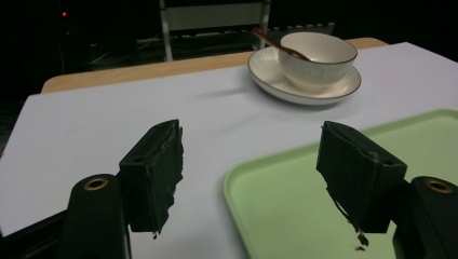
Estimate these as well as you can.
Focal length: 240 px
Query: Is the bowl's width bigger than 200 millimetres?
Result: no
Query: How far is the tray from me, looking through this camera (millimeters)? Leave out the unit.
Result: 212
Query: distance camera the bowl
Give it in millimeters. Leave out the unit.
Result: 327
